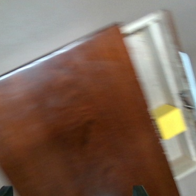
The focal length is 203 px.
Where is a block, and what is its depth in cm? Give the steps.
Pixel: (170, 121)
Opposite edges: (163, 104), (176, 136)
Apparent size = sqrt((176 - 163)^2 + (136 - 104)^2) = 35 px
Physical size ≈ 6.7 cm
Depth = focal length * physical size / apparent size = 203 * 6.7 / 35 = 38.9 cm
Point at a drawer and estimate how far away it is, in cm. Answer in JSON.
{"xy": [154, 65], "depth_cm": 38.6}
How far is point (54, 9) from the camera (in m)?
0.455
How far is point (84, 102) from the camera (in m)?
0.304
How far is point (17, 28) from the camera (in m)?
0.451
